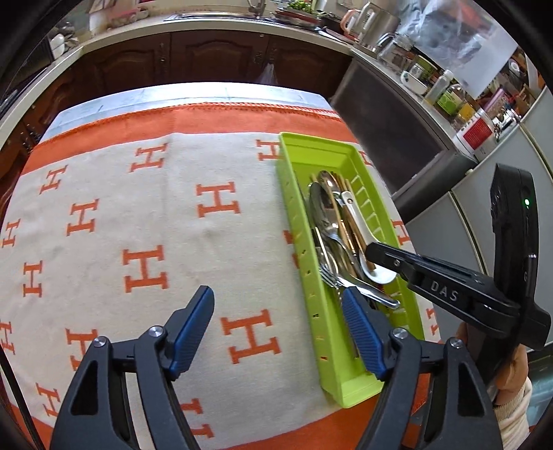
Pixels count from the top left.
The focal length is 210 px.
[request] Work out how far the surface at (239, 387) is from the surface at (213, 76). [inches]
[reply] approximately 35.7 inches
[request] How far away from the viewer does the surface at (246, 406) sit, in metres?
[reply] approximately 0.142 metres
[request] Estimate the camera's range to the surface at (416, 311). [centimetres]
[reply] approximately 17.9 centimetres
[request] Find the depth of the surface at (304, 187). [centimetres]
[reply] approximately 26.7 centimetres
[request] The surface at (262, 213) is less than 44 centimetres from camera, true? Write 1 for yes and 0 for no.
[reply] 1
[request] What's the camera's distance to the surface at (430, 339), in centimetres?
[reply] approximately 21.6 centimetres
